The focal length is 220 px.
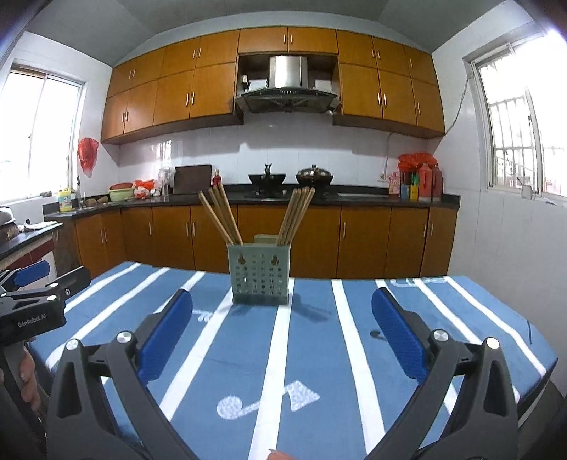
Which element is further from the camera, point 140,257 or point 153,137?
point 153,137

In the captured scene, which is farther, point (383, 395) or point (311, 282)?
point (311, 282)

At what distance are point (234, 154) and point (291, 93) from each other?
838mm

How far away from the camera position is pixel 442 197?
5.635ft

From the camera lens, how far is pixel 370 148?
6.484ft

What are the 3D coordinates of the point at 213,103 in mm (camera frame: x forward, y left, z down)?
(1567, 594, -1092)

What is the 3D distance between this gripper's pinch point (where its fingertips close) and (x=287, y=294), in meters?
0.35

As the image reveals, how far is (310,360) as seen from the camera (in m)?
0.30

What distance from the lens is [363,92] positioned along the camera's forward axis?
1.52 m

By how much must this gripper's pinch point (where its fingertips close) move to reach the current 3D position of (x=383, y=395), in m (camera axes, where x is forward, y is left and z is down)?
(0.084, -0.138, 0.193)

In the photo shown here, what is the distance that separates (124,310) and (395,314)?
0.53m

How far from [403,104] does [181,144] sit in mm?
2243

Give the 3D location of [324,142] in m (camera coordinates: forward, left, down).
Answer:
(1.981, -0.408, -0.862)

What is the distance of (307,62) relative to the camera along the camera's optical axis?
153.1cm

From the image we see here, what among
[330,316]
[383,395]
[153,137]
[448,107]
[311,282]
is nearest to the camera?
[383,395]

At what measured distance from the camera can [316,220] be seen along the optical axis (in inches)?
61.90

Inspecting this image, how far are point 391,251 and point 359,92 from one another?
1.39 metres

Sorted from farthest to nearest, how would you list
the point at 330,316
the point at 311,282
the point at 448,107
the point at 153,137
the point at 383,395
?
the point at 153,137 > the point at 448,107 > the point at 311,282 > the point at 330,316 > the point at 383,395

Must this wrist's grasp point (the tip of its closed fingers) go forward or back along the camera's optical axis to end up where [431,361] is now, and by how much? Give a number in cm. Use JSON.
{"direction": "back", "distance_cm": 7.4}

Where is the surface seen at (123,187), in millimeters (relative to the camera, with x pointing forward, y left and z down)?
(1831, 1690, -456)

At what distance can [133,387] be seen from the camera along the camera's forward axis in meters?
0.04

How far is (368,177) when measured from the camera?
80.15 inches

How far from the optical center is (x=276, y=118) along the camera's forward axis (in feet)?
6.38

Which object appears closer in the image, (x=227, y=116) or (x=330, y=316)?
(x=330, y=316)

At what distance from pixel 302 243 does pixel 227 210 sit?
1.24m

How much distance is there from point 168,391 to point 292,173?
6.601ft

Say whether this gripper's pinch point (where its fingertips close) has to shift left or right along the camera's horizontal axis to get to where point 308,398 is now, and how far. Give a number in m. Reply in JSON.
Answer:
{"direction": "right", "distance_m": 0.033}
